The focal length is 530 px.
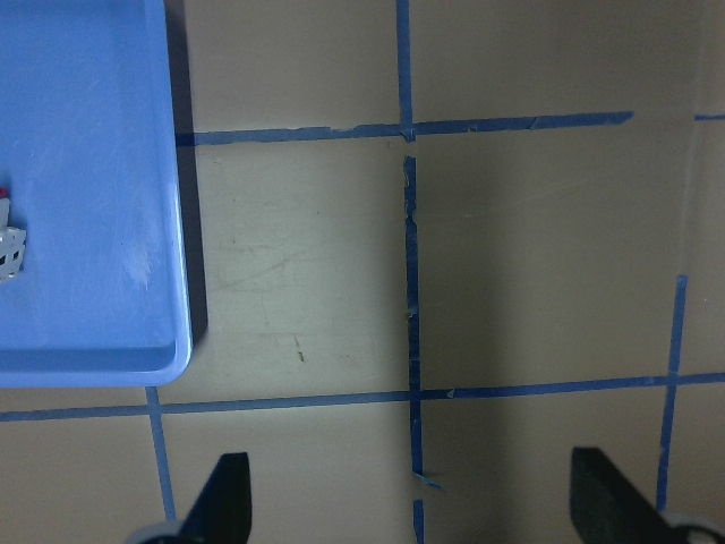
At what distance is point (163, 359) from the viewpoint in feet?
1.481

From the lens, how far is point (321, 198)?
0.441 meters

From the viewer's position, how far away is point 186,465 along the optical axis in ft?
1.636

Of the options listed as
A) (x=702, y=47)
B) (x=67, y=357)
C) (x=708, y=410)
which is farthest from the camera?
(x=708, y=410)

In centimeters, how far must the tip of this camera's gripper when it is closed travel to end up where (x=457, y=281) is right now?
31.2

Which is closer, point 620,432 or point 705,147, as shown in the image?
point 705,147

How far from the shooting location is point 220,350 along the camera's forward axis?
47.1cm

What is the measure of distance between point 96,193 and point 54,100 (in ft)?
0.254

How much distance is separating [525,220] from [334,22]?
0.732ft

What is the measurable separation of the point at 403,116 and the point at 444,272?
13.6cm

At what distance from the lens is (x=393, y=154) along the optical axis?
0.433 m

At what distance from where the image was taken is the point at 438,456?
50.2 cm

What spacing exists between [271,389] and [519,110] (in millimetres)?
323

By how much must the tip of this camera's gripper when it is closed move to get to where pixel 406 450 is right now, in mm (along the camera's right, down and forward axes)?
(26, 110, 339)

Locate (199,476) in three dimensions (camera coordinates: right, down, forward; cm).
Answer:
(-15.8, 19.3, 50.2)

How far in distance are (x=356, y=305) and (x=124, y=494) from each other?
0.962 feet

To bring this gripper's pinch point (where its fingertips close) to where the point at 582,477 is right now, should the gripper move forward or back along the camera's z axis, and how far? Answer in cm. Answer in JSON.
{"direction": "back", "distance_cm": 2.4}

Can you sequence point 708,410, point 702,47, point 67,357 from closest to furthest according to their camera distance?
1. point 702,47
2. point 67,357
3. point 708,410

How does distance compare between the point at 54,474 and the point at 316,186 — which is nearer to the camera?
the point at 316,186

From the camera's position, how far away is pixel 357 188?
1.442 feet

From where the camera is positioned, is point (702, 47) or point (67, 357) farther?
point (67, 357)

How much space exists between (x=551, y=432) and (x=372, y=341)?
0.636 ft

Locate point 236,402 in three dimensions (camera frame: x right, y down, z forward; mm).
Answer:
(-119, 119, 484)

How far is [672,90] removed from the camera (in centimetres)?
42.6

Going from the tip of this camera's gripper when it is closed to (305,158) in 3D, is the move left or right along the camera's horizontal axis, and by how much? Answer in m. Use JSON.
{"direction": "left", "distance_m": 0.062}

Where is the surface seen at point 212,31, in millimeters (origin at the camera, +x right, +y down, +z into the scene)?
(-119, -189, 408)

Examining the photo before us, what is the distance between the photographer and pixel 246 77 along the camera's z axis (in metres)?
0.416
